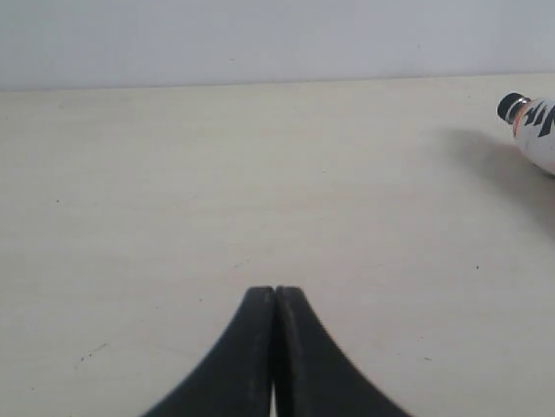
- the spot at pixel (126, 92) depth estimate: 64.2 cm
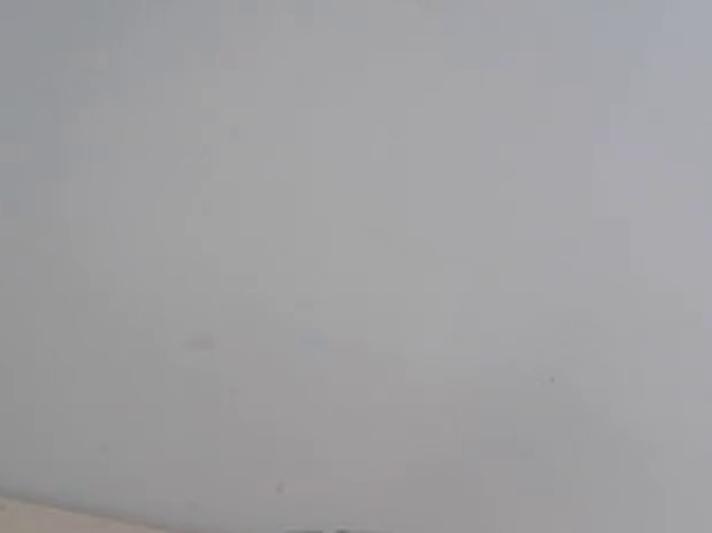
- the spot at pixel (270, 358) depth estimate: 70.0 cm
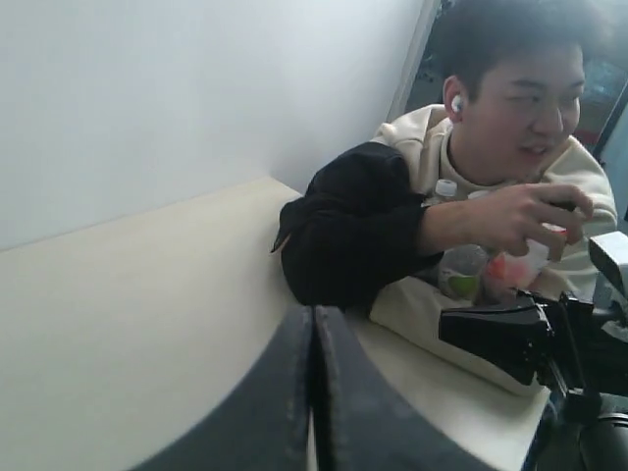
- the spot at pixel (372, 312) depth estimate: 73.7 cm
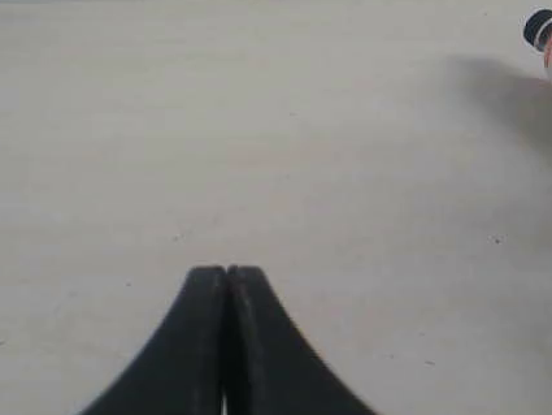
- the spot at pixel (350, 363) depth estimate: 31.9 cm
